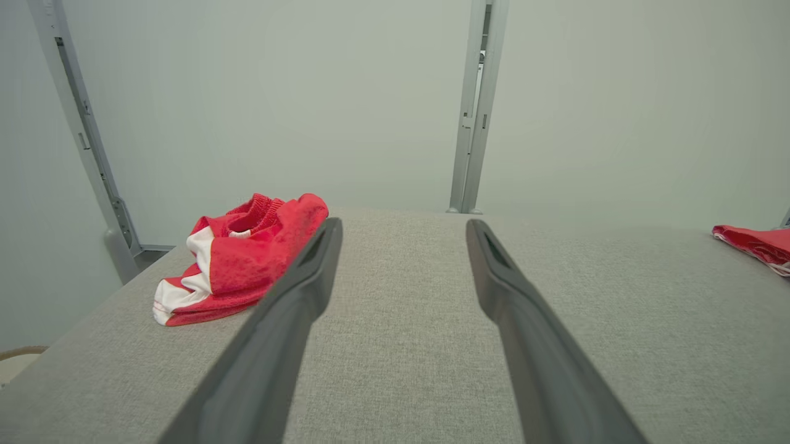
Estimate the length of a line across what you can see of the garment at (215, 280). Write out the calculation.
True size ≈ 17.1 cm
Opposite edges: (182, 324), (277, 199)
Size in the image = √((277 - 182)² + (324 - 199)²) = 157 px
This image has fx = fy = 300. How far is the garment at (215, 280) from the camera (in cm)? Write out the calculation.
Depth = focal length · true size / size in the image = 300 · 17.1 / 157 = 32.7 cm
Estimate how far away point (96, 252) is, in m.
0.663
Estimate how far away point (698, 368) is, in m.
0.246
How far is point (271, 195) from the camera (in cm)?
86.7
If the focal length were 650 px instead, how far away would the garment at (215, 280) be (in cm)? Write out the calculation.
Depth = focal length · true size / size in the image = 650 · 17.1 / 157 = 70.8 cm
